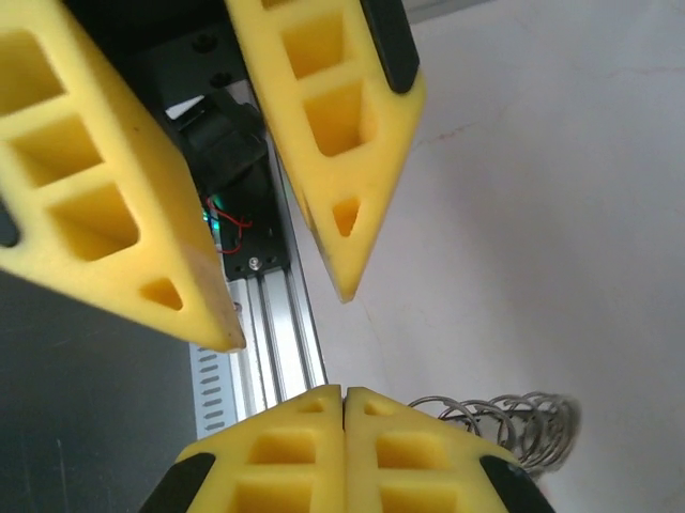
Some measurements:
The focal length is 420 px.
(1) How far away does the surface at (x=493, y=25) sit from the point where this was shot? Measure in mm.
Solution: Around 551 millimetres.
(2) How far away does the surface at (x=112, y=294) sit from the point where this was shot? Measure in mm.
Solution: Around 65 millimetres.
(3) How far away does the surface at (x=172, y=459) sit from the point where this was shot? Measure in mm.
Solution: Around 381 millimetres.
(4) How far away does the surface at (x=212, y=354) sit from the point where this was shot? Measure in mm.
Solution: Around 416 millimetres.
(5) How far away does the surface at (x=495, y=113) sit from the point where this was shot? Measure in mm.
Solution: Around 490 millimetres.
(6) How far away does the surface at (x=257, y=173) sit from the point where this was shot? Measure in mm.
Solution: Around 442 millimetres.
